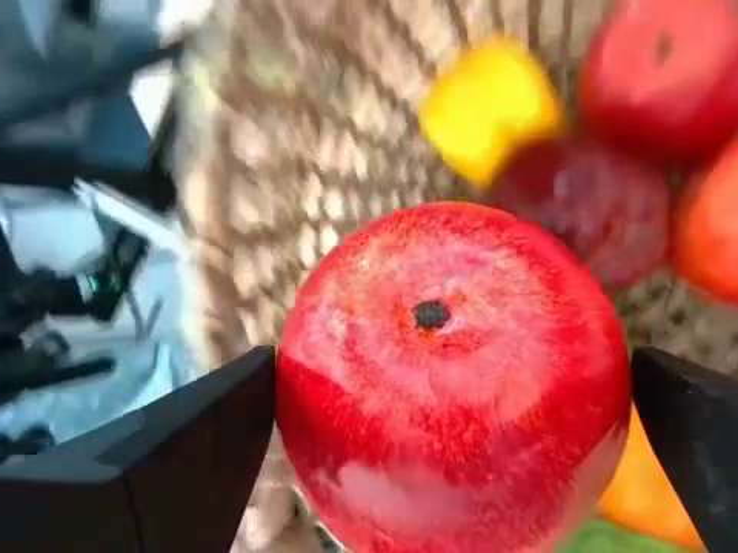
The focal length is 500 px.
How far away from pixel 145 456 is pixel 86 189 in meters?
0.592

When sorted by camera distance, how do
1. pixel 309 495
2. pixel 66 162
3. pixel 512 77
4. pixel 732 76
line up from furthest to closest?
pixel 66 162, pixel 512 77, pixel 732 76, pixel 309 495

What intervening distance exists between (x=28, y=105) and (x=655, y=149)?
20.72 inches

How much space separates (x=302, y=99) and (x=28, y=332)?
0.591 meters

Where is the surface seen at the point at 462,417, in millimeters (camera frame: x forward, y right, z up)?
(82, 16, -23)

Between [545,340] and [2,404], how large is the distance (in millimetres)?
681

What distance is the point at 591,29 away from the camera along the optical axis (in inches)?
10.62

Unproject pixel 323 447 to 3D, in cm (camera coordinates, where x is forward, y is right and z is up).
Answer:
(9.1, -0.8, -3.1)

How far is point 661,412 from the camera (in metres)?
0.091

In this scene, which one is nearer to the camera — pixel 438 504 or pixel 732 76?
pixel 438 504

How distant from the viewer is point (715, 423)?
0.077 m

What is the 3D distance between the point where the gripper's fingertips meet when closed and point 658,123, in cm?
15.6

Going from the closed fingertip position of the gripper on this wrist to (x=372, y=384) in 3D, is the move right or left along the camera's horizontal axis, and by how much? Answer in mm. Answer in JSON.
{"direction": "left", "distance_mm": 20}

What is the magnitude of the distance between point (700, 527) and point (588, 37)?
272 mm

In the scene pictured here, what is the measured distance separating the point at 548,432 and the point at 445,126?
20.7cm

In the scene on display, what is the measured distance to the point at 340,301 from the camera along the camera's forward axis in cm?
9.5

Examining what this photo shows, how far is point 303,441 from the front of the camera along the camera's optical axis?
9.4cm

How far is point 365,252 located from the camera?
0.324 feet

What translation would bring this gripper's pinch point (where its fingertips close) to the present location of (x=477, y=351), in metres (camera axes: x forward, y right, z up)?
(-0.022, -0.002, 0.006)

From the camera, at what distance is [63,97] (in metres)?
0.496

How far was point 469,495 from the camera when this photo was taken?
8.2 centimetres

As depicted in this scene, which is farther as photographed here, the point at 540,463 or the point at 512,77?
the point at 512,77

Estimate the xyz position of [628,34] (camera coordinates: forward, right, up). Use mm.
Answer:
(193, 105, 98)

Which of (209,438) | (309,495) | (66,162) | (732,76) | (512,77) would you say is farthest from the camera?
(66,162)

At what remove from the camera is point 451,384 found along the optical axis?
8.4cm

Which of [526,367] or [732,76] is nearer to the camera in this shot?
[526,367]

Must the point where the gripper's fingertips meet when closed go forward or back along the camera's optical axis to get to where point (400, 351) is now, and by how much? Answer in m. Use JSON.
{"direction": "back", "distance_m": 0.020}
